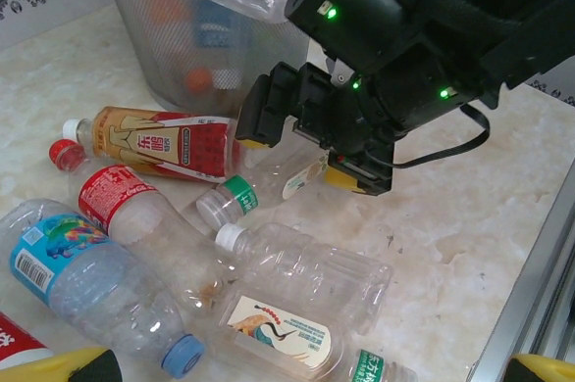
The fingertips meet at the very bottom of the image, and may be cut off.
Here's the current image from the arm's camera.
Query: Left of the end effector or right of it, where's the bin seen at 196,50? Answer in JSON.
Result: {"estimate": "left"}
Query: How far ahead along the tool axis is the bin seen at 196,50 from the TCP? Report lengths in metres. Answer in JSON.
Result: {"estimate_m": 0.358}
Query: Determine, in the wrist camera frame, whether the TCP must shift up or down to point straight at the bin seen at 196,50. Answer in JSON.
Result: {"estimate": "up"}
